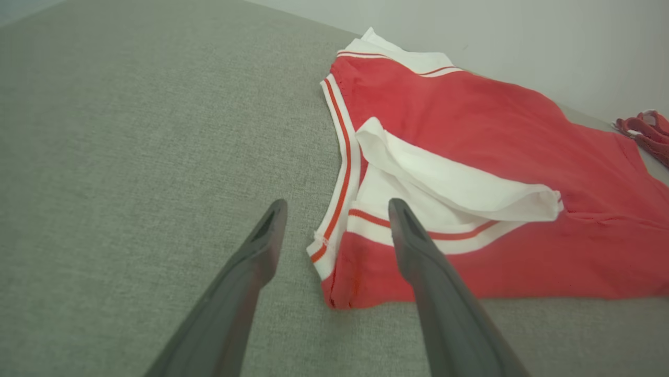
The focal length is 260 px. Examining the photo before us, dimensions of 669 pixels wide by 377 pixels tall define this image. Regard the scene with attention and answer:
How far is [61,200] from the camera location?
0.122 metres

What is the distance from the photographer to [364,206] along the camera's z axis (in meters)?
0.144

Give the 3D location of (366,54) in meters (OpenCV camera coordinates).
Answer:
(0.032, -0.152, 0.261)

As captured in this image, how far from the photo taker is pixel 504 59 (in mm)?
554

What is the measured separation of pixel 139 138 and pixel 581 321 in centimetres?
30.7

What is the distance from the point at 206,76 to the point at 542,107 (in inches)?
14.05

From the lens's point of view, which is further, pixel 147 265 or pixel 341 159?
pixel 341 159

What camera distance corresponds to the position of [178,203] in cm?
13.8

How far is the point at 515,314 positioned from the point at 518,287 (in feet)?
0.057

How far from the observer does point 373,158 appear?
162mm

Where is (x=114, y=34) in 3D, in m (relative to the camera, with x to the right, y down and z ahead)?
(-0.196, -0.147, 0.211)

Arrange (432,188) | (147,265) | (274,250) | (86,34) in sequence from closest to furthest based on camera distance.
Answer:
(274,250) < (147,265) < (432,188) < (86,34)

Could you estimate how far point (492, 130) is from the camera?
245mm

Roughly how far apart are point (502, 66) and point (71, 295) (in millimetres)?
761

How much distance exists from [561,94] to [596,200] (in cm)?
58.1

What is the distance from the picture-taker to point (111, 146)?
145 millimetres

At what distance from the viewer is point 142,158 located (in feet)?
0.480

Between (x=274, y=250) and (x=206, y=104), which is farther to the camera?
(x=206, y=104)

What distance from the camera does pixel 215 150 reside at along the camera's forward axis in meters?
0.161

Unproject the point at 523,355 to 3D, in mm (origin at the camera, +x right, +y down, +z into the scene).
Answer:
(107, 89, 140)

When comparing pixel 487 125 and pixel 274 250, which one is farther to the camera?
pixel 487 125

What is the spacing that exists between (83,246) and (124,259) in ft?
0.068

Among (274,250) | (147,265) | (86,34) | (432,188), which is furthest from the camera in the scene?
(86,34)
